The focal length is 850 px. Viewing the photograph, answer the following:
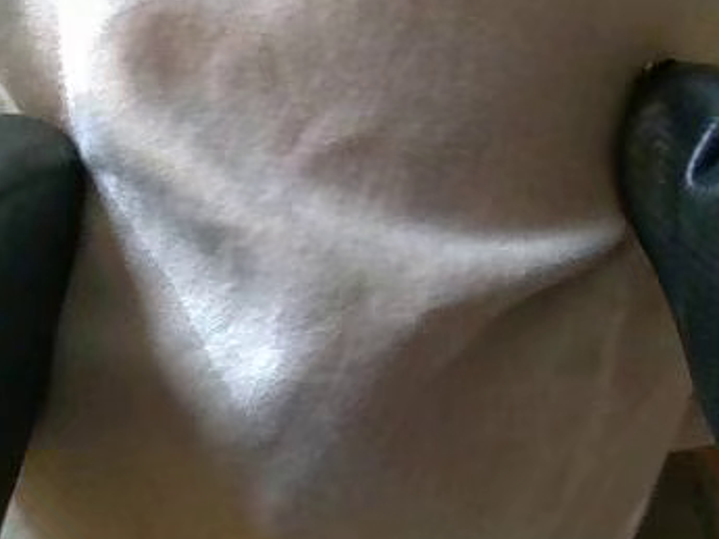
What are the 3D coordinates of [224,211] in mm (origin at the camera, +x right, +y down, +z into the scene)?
(-14, -6, 85)

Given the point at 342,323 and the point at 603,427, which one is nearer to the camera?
the point at 342,323

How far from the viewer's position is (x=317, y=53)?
0.258 feet

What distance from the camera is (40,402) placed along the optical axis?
89 mm

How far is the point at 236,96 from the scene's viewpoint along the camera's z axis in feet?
0.267

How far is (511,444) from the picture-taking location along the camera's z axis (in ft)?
0.343

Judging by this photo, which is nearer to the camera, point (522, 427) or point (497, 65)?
point (497, 65)

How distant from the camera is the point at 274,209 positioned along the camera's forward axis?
8.4 cm

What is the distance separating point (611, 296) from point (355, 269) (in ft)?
0.109

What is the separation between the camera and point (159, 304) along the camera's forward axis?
0.295 ft

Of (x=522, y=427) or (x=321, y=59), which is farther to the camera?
(x=522, y=427)

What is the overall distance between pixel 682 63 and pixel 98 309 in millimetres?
68

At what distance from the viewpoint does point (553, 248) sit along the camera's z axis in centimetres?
9.3

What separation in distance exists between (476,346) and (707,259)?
0.027 metres

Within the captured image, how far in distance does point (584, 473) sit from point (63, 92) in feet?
0.262

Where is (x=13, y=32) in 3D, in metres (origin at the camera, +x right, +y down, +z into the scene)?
(-0.036, -0.025, 0.086)

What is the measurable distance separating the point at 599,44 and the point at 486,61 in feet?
0.047

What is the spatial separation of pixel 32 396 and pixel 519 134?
56 mm

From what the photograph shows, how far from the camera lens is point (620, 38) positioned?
89 millimetres

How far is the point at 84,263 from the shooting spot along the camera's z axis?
8.9 cm

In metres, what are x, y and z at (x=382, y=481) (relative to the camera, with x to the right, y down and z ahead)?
(0.002, 0.025, 0.097)
